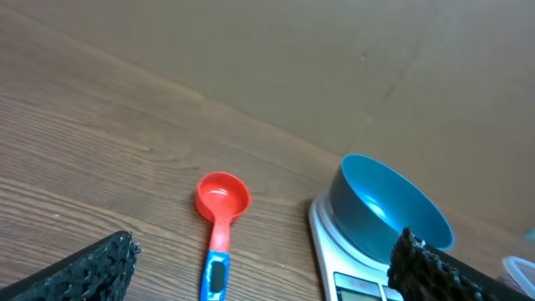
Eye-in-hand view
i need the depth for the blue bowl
43.9 cm

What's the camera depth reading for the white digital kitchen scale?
31.9 cm

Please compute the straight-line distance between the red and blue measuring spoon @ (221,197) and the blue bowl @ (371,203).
25.0 cm

